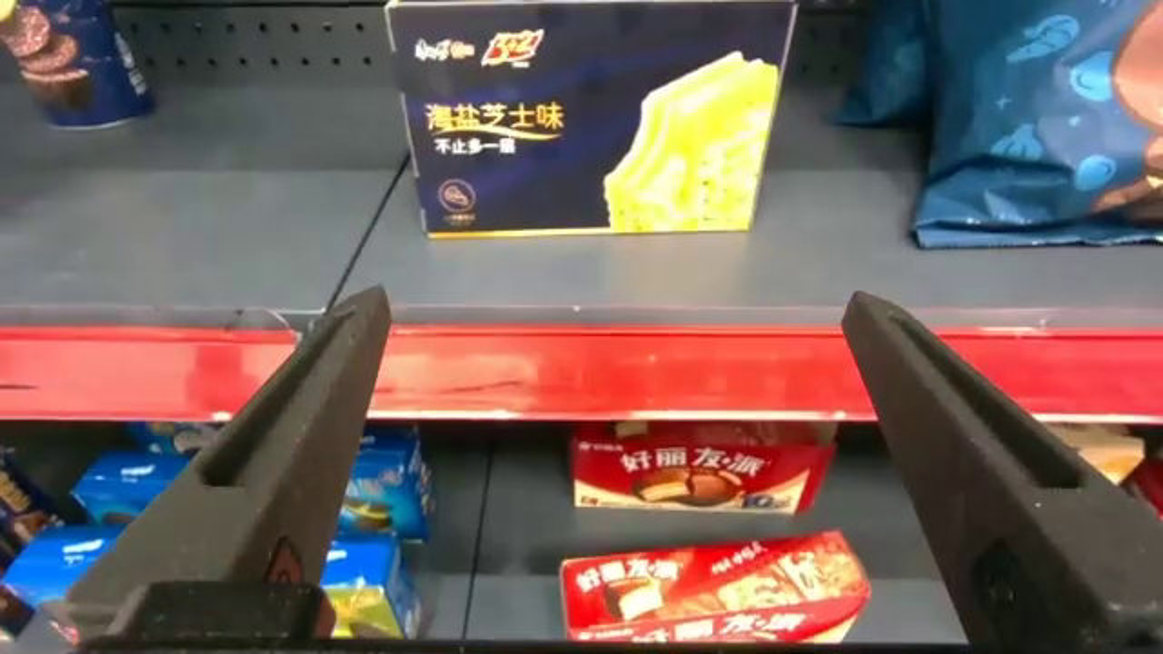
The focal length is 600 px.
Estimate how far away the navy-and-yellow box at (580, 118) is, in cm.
30.6
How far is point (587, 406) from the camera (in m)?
0.281
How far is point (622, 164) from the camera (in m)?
0.313
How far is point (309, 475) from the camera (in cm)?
8.5
